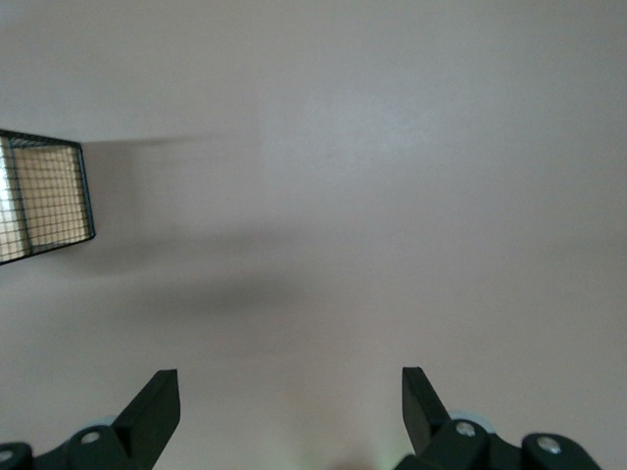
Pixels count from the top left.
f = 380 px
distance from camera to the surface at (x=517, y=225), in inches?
24.6 inches

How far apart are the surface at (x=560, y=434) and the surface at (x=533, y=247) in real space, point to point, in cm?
36.2 centimetres

